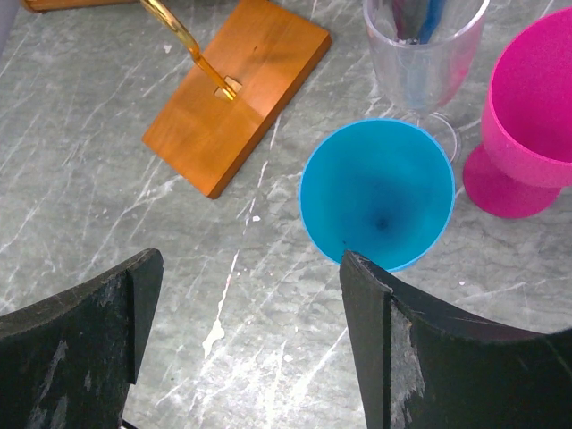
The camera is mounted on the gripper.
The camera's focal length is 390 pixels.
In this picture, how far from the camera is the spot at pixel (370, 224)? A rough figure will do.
Roughly 0.30 m from the viewpoint.
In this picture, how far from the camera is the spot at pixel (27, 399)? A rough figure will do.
Roughly 0.07 m from the viewpoint.
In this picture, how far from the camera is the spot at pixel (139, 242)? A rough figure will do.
Roughly 0.45 m from the viewpoint.
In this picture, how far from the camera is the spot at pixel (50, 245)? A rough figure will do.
Roughly 0.49 m from the viewpoint.
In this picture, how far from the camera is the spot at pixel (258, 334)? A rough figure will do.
Roughly 0.38 m from the viewpoint.
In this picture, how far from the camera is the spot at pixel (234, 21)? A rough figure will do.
Roughly 0.43 m from the viewpoint.
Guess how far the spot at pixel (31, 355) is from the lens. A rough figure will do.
About 0.07 m from the camera.
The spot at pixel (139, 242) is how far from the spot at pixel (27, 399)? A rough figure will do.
Best guess: 0.40 m.
